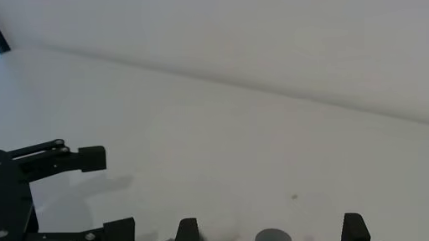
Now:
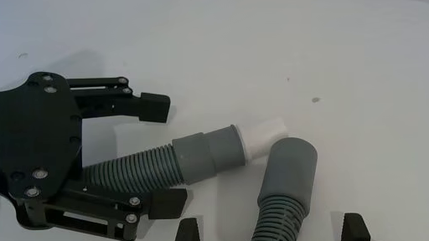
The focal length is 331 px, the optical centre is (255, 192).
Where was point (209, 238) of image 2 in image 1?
out of view
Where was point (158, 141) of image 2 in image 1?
out of view
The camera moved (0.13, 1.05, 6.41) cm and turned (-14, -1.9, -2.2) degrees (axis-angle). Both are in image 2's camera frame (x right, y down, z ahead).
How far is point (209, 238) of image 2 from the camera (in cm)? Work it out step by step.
In image 1: out of view, so can't triangulate
Depth: about 16.0 cm
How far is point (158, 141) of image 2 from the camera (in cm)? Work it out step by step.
In image 1: out of view, so can't triangulate
Depth: about 19.0 cm
